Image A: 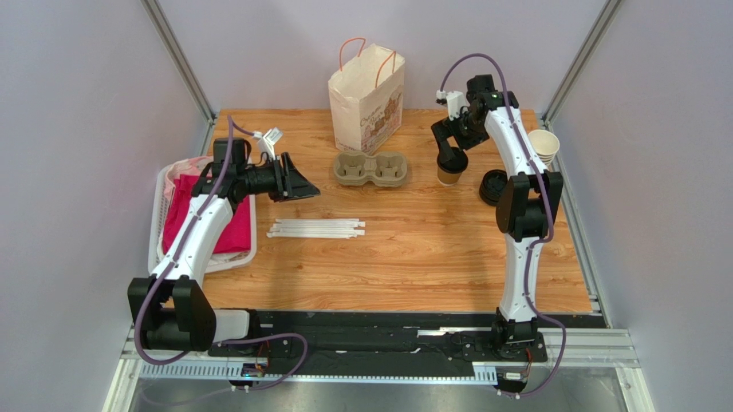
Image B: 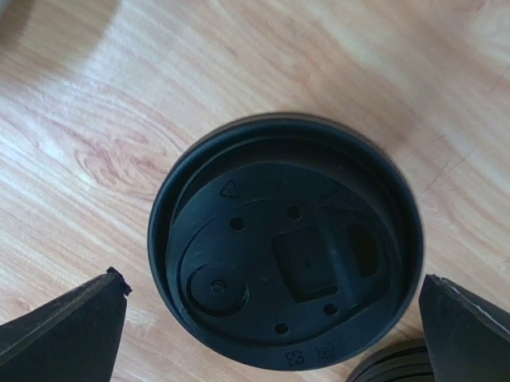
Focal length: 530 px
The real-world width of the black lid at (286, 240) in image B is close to 3 in.
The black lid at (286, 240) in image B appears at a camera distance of 6 in.
